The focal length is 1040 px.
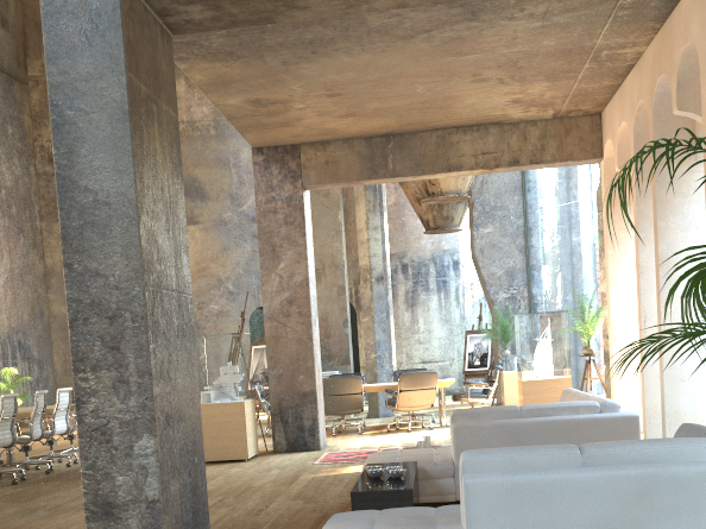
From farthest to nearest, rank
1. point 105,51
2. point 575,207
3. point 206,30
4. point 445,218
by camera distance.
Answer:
point 575,207
point 445,218
point 206,30
point 105,51

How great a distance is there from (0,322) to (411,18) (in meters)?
18.0

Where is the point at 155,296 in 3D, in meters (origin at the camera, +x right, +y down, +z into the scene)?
(-1.10, 0.18, 5.81)

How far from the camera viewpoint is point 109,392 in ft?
18.3

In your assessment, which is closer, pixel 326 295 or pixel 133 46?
pixel 133 46

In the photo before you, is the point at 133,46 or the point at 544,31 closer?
the point at 133,46

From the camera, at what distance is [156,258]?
233 inches

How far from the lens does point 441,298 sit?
2664 cm

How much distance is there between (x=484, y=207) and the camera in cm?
1966

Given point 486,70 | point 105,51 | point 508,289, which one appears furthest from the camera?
point 508,289

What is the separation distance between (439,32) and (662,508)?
19.1ft

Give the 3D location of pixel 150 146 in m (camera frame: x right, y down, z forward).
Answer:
(-1.15, -0.65, 6.04)

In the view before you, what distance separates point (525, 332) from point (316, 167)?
150ft

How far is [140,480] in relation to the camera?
5.53 m

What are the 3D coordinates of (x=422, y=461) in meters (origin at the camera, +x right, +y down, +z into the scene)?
(0.53, 1.47, 7.73)

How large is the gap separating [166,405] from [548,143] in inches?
332

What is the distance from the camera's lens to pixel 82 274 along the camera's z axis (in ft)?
18.5

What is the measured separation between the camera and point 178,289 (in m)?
6.38

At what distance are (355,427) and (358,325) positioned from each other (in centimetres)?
1010

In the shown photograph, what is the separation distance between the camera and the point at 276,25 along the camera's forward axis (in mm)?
8795

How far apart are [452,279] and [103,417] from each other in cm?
2155

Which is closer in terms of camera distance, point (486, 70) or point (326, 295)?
point (486, 70)

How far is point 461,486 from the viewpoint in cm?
461
